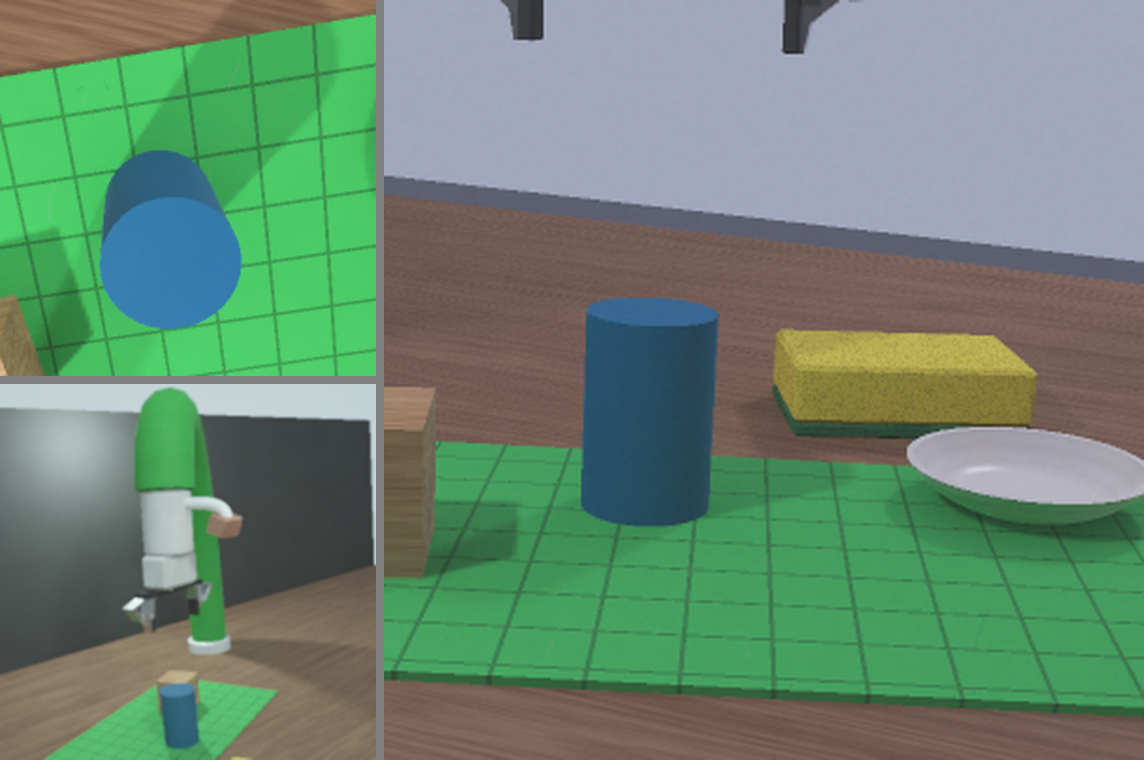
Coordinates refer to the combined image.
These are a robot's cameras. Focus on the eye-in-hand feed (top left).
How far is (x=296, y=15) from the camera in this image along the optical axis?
0.28 m

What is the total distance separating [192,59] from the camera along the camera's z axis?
27.4 cm

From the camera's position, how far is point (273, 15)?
275mm

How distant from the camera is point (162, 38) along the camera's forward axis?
10.75 inches

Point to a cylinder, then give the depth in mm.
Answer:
[166,243], 216 mm

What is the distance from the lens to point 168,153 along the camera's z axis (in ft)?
0.91

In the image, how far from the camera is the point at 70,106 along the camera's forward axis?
27.3 cm

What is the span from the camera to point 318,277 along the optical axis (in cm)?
30.5
